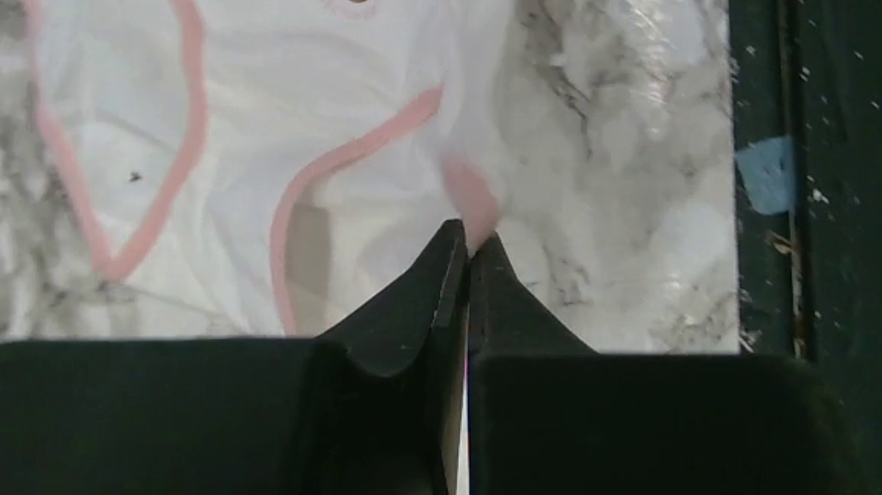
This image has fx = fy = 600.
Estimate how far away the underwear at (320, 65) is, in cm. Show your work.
Physical size ≈ 20.9 cm
Edges: (34, 65), (497, 65)
Apparent size = 497 - 34 = 463 px
Distance = focal length × physical size / apparent size = 600 × 20.9 / 463 = 27.1 cm
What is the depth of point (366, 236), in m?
0.256
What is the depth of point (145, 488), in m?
0.030
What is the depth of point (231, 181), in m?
0.258
